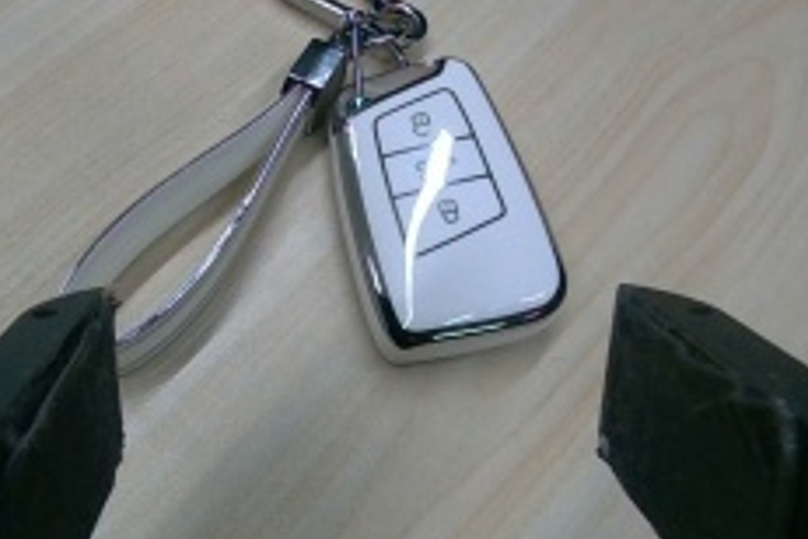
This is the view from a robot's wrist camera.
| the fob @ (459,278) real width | 4.0 centimeters |
